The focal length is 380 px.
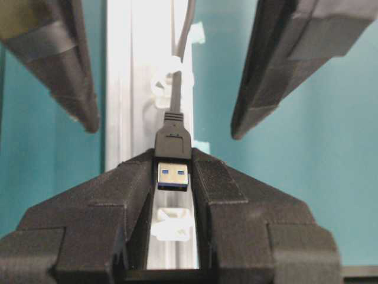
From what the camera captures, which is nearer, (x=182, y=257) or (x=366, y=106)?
(x=182, y=257)

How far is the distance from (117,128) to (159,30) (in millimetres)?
82

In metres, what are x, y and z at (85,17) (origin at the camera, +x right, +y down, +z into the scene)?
(-0.077, -0.098, 0.301)

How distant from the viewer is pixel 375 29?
29.8cm

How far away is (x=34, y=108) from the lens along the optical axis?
0.290 metres

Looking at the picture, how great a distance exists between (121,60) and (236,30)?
9.5 cm

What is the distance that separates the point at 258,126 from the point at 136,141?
0.304 ft

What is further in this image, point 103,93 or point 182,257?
point 103,93

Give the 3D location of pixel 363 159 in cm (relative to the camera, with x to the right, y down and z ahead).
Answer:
(13.7, 1.5, 28.3)

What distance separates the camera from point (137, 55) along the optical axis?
0.283m

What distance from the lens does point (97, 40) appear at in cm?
29.8

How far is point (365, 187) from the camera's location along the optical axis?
0.916 feet

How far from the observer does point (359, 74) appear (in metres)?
0.293

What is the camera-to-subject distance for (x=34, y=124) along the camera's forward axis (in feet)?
0.943

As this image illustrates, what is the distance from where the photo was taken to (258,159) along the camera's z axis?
0.283 metres

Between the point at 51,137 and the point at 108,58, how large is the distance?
7.4 cm

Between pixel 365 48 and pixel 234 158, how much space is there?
13.7cm

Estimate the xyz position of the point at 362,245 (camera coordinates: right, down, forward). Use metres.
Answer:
(0.131, 0.077, 0.272)

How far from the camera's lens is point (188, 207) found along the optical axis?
25.4 centimetres

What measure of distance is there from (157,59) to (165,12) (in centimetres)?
3.8
